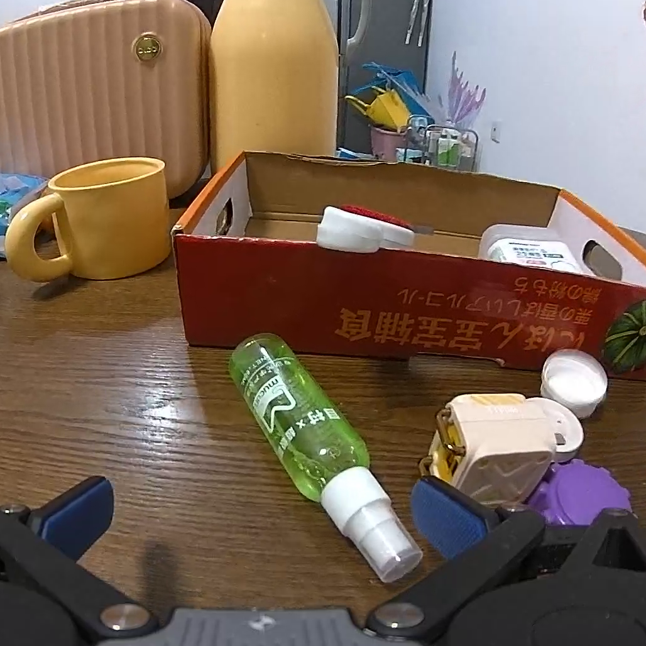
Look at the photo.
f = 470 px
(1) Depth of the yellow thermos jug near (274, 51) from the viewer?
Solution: About 15.0 in
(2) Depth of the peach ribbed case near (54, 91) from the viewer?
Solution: About 15.5 in
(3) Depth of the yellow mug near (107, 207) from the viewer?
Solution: About 12.2 in
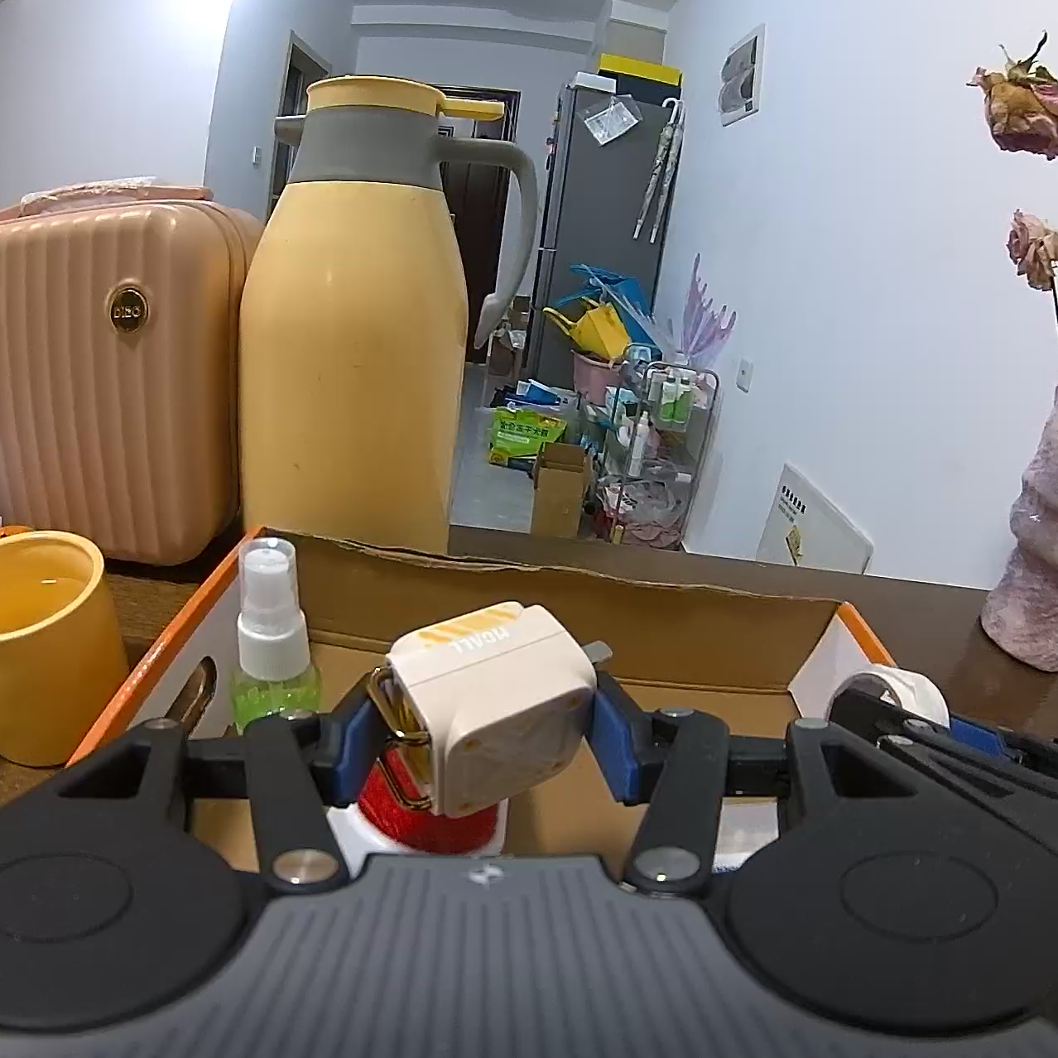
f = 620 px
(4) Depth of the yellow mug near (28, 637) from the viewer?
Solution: About 7.7 in
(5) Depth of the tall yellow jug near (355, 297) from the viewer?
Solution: About 11.8 in
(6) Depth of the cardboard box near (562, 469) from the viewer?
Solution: About 80.2 in
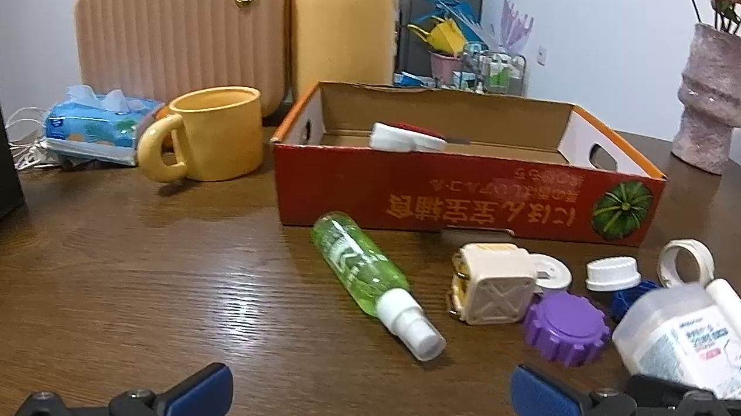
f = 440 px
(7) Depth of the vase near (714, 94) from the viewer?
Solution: About 19.3 in
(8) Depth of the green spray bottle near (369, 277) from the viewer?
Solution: About 10.0 in
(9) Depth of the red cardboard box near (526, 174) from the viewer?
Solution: About 12.2 in
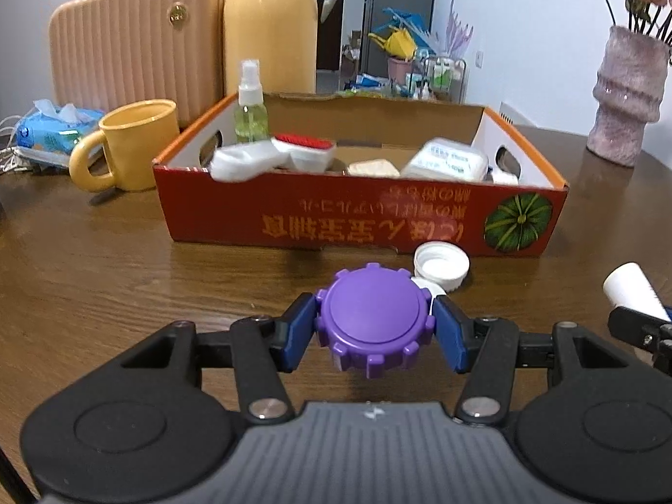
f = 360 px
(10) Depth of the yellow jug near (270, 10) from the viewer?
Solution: About 16.0 in
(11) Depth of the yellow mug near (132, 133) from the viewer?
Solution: About 11.8 in
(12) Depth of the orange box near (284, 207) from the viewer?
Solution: About 10.0 in
